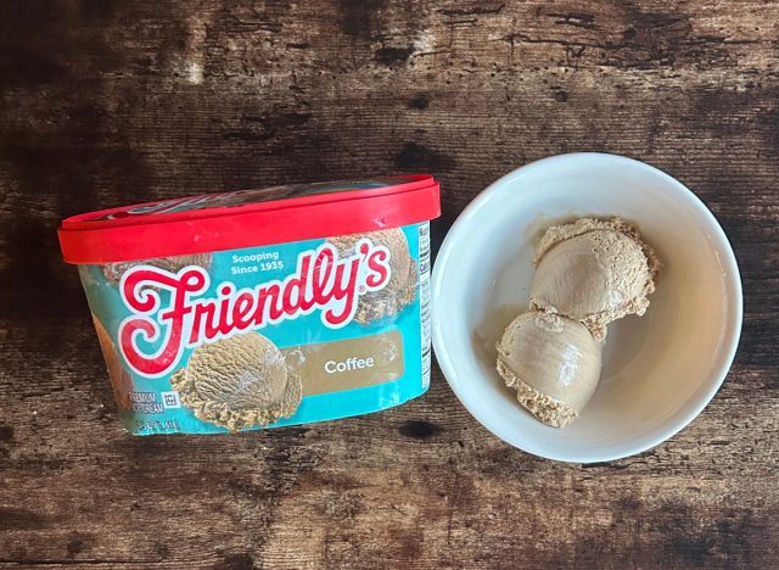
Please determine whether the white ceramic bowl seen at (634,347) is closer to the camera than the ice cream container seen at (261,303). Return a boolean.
false
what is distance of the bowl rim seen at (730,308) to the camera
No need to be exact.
Its depth is about 49cm.
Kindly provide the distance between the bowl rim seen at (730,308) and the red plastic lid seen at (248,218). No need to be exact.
25cm
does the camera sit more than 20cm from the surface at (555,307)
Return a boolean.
true
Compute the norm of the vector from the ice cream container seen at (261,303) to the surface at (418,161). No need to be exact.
Just about 15cm.
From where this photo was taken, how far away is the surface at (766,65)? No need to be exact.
Looks like 54cm.
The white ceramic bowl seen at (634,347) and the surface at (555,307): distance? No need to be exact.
Best guess: 7cm.
